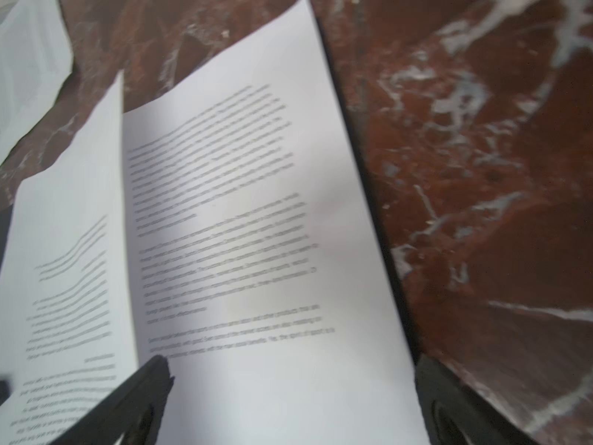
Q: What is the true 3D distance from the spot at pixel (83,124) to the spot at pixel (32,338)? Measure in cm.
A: ~19.4 centimeters
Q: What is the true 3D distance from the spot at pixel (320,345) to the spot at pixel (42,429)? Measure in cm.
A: ~23.7 centimeters
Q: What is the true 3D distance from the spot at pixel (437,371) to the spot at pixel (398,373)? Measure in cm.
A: ~5.3 centimeters
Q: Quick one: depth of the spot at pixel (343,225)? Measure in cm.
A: I'd say 14.6 centimeters.
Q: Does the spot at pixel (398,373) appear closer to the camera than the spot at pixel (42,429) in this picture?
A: yes
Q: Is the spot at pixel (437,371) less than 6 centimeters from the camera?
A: no
